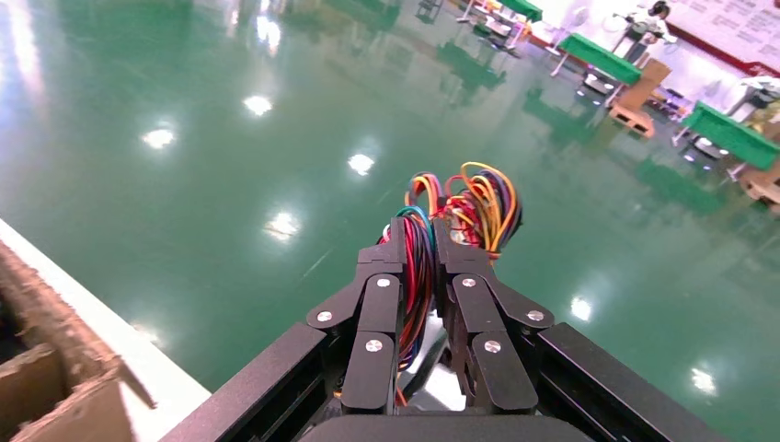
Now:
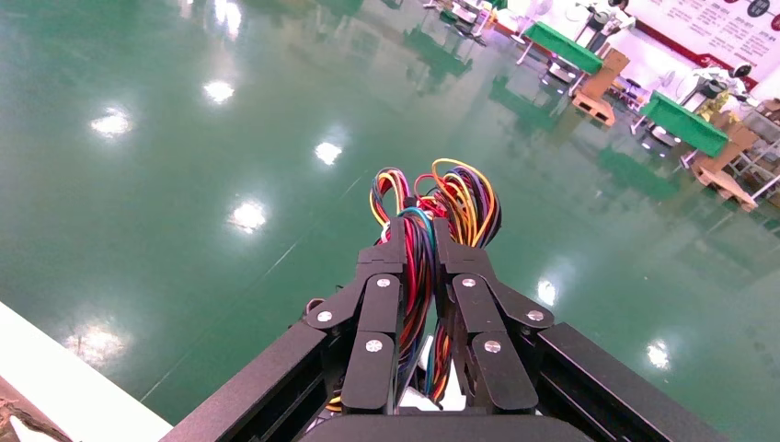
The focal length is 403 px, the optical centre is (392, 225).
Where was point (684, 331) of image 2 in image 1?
[731, 354]
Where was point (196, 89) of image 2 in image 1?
[239, 103]
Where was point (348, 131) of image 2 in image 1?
[381, 142]
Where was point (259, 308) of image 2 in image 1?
[295, 312]
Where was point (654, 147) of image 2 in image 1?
[698, 160]
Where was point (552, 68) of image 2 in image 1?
[588, 79]
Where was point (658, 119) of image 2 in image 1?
[702, 130]
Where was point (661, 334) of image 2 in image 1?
[706, 356]
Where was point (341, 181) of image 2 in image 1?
[374, 191]
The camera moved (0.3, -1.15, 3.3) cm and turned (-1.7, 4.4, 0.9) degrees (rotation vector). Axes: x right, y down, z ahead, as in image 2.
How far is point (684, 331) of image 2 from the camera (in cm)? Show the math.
In image 1: (731, 354)
Lens distortion: small
With the camera's turn undone = (731, 354) rotated by (1.7, -4.4, -0.9) degrees = (680, 329)
Shift in x = 680 - 684 = -4 px, too small to triangulate
Estimated depth ≈ 230.0 cm
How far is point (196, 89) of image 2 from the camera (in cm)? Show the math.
In image 1: (239, 103)
Lens distortion: small
With the camera's turn undone = (239, 103) rotated by (1.7, -4.4, -0.9) degrees = (199, 88)
Shift in x = 199 - 196 = 3 px, too small to triangulate
Estimated depth ≈ 194.3 cm
